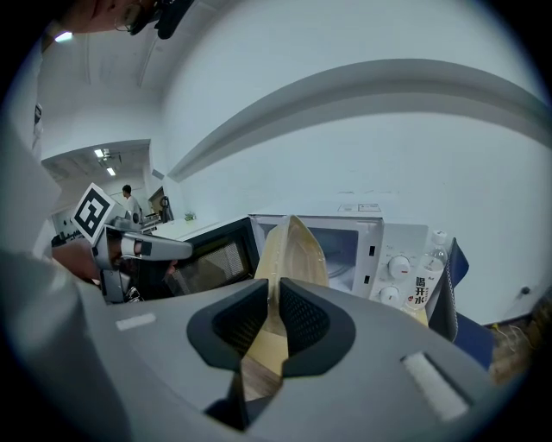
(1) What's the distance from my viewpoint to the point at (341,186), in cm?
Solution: 57.4 centimeters
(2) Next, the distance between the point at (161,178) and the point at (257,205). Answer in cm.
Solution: 214.5 centimeters
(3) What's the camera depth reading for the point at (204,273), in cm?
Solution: 31.8 centimeters
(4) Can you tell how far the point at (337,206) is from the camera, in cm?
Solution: 32.1 centimeters
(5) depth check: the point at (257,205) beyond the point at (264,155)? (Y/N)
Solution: Y
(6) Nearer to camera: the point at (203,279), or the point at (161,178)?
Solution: The point at (203,279)
